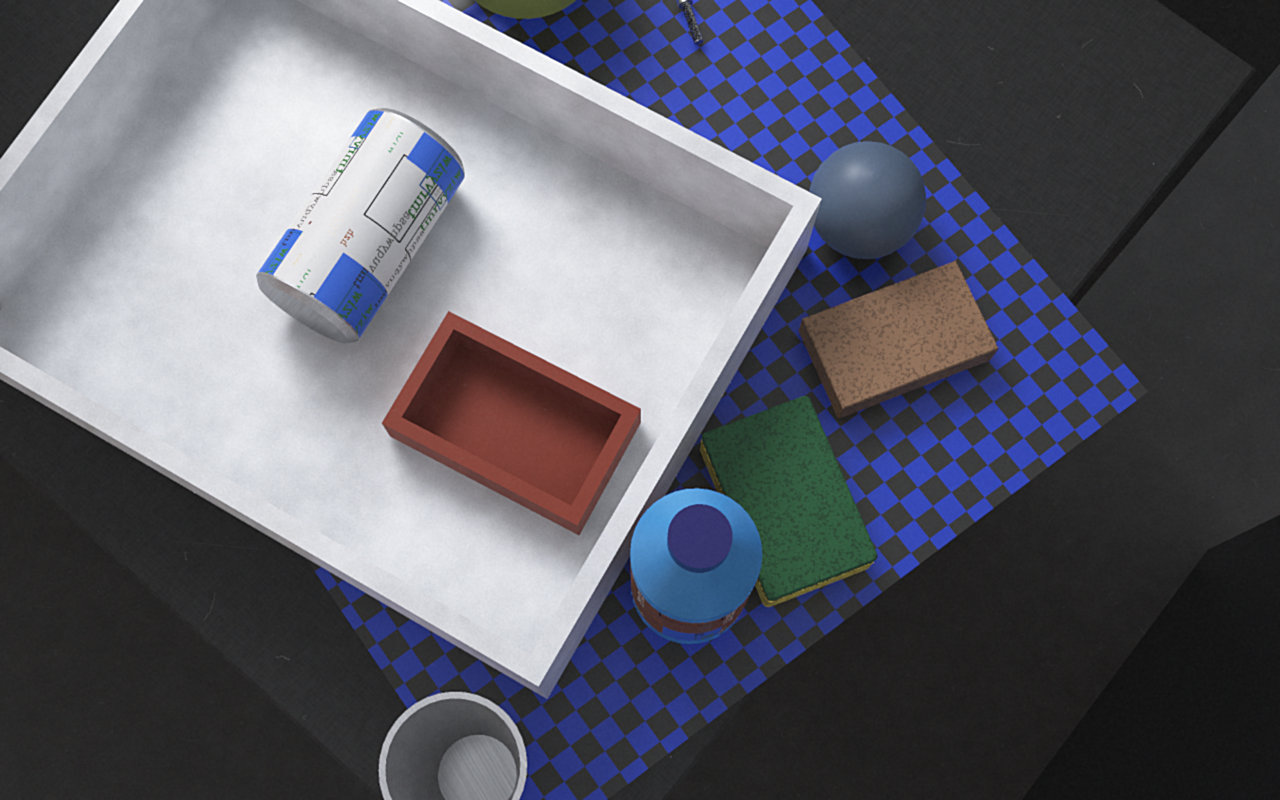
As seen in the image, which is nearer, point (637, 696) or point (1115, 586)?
point (637, 696)

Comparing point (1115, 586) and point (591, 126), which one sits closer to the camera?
point (591, 126)

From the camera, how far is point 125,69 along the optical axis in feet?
2.804

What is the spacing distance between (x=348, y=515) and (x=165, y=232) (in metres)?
0.206

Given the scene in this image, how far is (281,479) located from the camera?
834 mm

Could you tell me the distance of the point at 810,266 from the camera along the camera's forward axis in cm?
87.3

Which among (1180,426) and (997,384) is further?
(1180,426)

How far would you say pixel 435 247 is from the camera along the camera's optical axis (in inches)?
34.35

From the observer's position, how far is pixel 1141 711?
1.307 m

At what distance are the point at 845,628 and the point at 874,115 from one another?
0.751m

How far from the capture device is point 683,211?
879 millimetres

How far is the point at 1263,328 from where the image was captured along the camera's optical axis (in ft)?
5.311

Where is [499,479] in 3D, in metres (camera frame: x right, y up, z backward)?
(-0.076, -0.043, -0.804)

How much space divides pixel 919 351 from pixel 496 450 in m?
0.245

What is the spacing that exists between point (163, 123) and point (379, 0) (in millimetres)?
158

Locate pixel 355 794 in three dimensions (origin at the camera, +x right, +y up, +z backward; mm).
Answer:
(-284, -394, -1481)

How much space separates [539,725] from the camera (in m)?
0.800

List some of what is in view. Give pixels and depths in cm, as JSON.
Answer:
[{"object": "bolt", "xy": [690, 20], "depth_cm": 91.0}, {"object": "sponge", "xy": [790, 498], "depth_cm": 80.4}]
